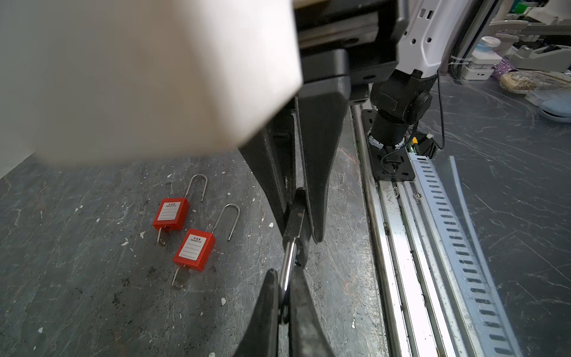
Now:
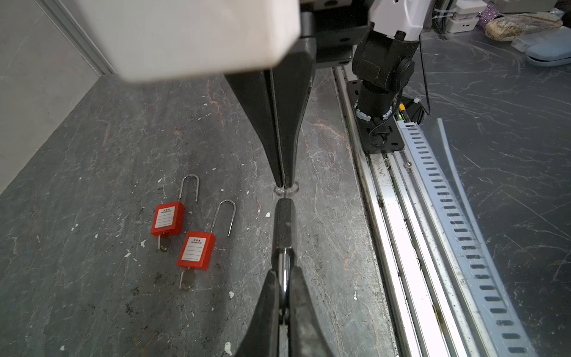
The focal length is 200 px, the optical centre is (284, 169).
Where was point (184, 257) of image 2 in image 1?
[181, 254]
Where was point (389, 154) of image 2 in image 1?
[399, 183]
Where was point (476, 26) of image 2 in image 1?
[491, 76]
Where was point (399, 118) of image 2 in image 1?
[410, 150]
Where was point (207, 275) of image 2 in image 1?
[201, 277]
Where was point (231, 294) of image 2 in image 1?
[223, 300]
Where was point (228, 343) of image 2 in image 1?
[213, 353]
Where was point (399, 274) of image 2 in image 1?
[401, 308]
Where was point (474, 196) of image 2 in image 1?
[485, 237]
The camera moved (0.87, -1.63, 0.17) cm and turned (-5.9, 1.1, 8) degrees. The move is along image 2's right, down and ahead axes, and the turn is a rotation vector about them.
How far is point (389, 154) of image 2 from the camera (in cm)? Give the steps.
Match in image 1: (399, 183)
Lens distortion: small
With the camera's turn undone = (399, 183) rotated by (5.9, -1.1, -8) degrees = (394, 147)
Shift in y = 147 - 154 = -7 px, too small to triangulate
Estimated depth: about 36.2 cm
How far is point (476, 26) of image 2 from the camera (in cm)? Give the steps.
Match in image 1: (491, 76)
Lens distortion: small, but non-square pixels can throw off triangulation
Estimated depth: about 55.0 cm
